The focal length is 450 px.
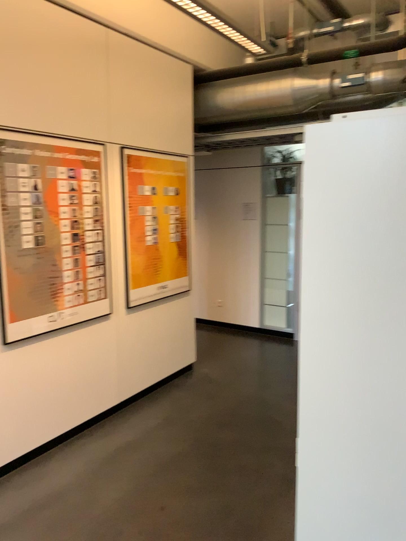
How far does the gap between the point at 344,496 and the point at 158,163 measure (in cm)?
321

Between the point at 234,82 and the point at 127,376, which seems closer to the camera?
the point at 127,376

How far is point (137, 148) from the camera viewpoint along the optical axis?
368cm

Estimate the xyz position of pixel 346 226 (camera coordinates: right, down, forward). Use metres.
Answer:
(0.37, -0.10, 1.16)

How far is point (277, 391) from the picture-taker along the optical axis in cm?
406

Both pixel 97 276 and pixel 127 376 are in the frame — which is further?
pixel 127 376

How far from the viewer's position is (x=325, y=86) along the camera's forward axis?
389 cm

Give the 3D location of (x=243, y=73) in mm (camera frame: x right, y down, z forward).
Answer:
(391, -1814, 4289)

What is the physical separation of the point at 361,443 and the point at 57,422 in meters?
2.51

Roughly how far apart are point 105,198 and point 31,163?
2.22 feet

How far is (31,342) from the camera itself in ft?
9.65

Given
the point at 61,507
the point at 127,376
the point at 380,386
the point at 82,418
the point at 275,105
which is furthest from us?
the point at 275,105

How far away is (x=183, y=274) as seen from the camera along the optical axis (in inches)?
175

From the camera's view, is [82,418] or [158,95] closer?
[82,418]

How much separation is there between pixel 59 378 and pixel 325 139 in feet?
8.65

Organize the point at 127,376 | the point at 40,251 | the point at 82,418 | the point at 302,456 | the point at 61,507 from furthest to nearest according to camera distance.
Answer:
the point at 127,376, the point at 82,418, the point at 40,251, the point at 61,507, the point at 302,456

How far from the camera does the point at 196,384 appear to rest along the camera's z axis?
423 cm

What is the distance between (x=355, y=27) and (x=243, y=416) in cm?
347

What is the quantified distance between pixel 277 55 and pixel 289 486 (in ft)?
11.7

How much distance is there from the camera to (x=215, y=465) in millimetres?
2918

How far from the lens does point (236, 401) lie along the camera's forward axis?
3861 millimetres

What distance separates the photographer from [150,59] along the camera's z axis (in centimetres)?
377

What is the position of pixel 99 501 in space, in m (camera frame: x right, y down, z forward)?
(-0.59, 1.35, 2.58)
